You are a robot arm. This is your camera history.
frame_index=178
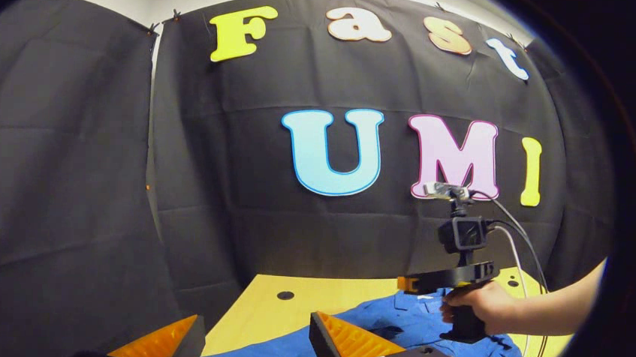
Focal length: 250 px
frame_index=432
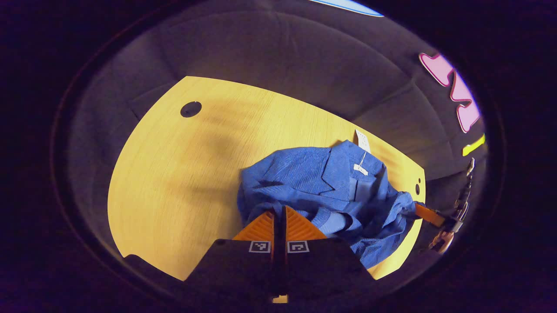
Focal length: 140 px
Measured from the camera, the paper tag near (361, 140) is 338 millimeters away.
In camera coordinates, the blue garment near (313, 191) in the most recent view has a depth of 259 millimeters.
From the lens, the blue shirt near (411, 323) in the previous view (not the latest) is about 476 millimeters away.
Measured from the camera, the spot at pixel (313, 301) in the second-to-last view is 616 millimeters away.
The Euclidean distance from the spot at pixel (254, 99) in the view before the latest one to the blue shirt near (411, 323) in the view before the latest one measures 905 millimeters.
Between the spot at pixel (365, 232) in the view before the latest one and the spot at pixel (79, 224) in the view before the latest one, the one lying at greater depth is the spot at pixel (365, 232) in the view before the latest one.
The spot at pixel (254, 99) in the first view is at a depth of 782 millimeters.
